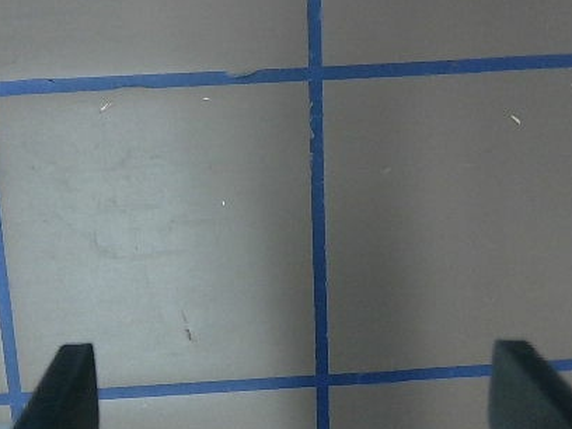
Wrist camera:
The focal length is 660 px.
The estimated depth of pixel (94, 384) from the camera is 5.6 in.
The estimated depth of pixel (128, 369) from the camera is 20.0 in.
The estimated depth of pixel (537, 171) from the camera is 19.8 in.
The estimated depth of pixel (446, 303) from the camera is 20.5 in.
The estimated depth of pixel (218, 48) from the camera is 18.2 in.
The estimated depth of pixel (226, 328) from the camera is 20.0 in.
